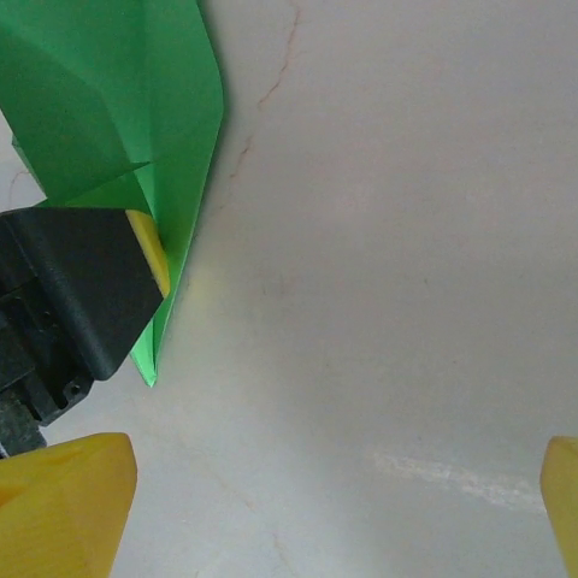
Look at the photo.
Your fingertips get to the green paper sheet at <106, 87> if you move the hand 9.7cm left, 6.0cm up and 14.2cm forward.
